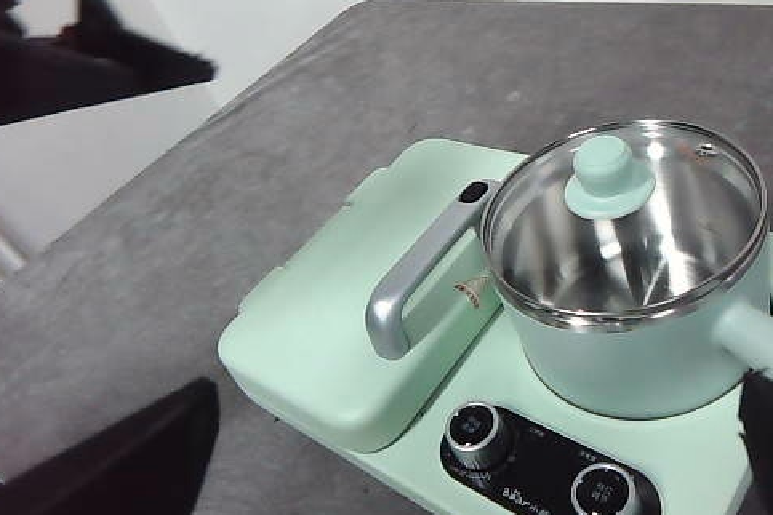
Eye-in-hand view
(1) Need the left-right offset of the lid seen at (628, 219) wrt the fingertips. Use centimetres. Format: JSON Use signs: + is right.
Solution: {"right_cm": 8.0}
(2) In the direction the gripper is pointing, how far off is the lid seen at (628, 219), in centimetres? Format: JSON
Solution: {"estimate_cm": 25.7}
